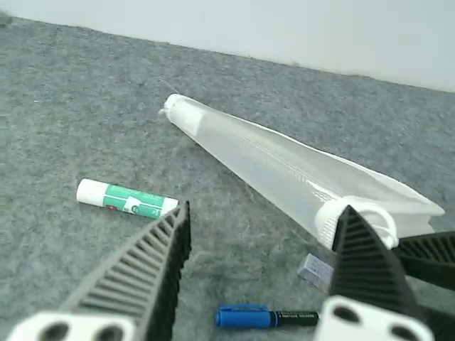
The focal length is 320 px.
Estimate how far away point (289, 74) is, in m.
0.452
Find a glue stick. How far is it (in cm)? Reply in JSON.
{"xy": [126, 199], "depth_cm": 27.6}
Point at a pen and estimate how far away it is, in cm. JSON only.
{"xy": [267, 317], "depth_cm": 24.7}
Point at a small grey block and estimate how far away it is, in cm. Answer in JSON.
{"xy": [314, 269], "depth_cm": 27.5}
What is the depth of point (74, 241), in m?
0.258
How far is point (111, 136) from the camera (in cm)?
32.7
